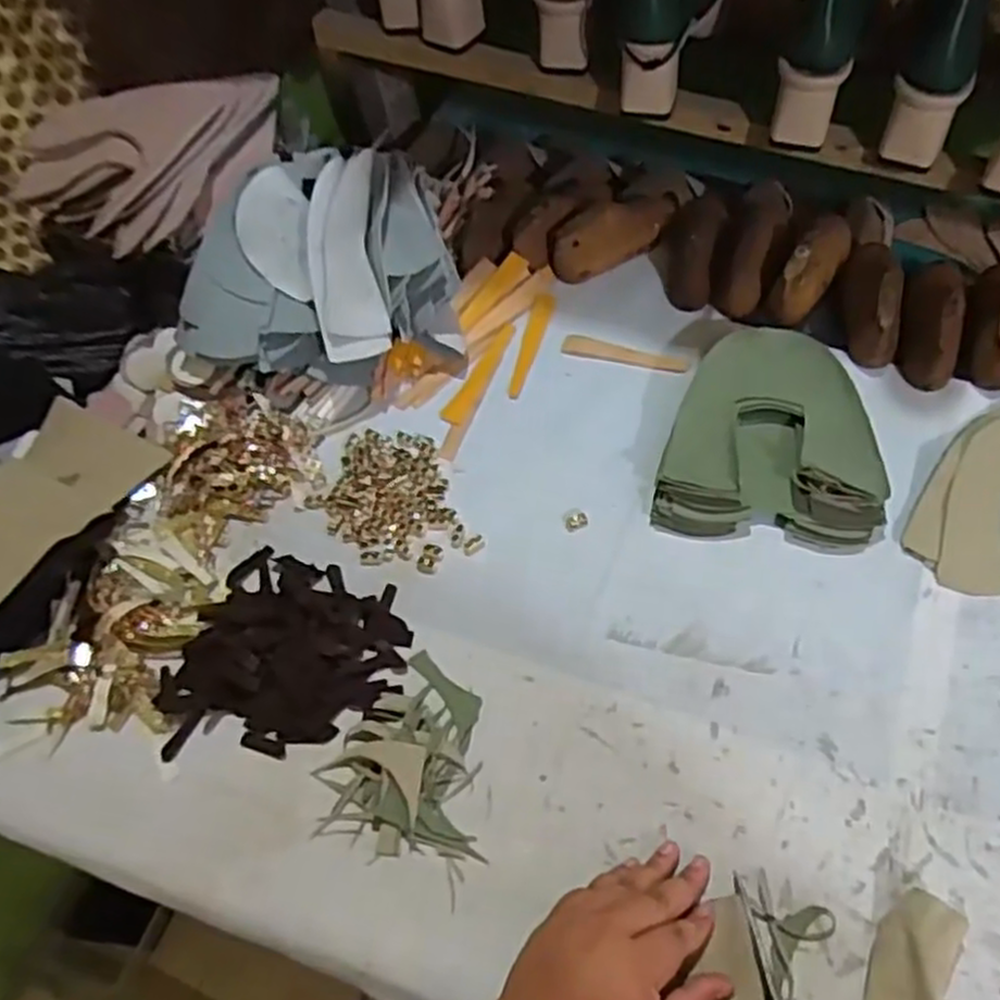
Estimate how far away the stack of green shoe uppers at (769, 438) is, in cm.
65.4
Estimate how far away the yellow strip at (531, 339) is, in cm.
74.3
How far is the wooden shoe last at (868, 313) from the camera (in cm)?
71.4
